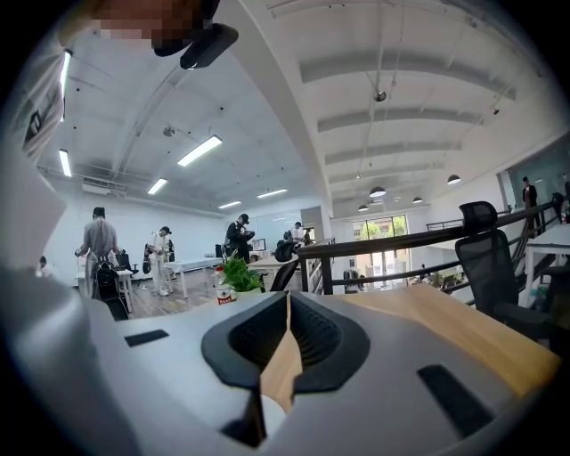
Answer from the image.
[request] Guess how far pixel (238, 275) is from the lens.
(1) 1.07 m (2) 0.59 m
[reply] 2
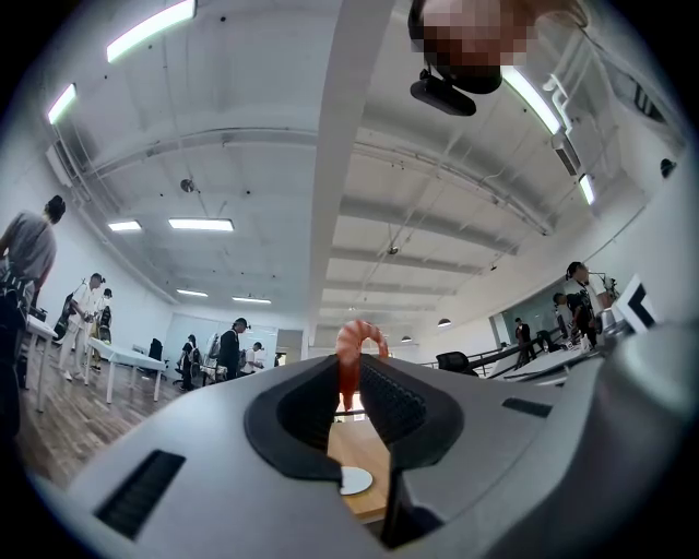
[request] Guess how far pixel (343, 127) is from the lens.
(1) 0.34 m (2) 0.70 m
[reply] 2
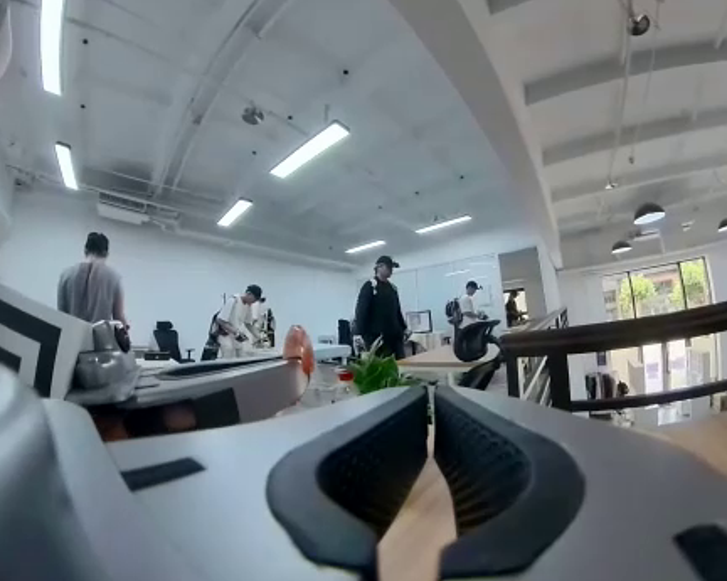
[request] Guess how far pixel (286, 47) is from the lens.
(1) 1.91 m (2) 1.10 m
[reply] 1
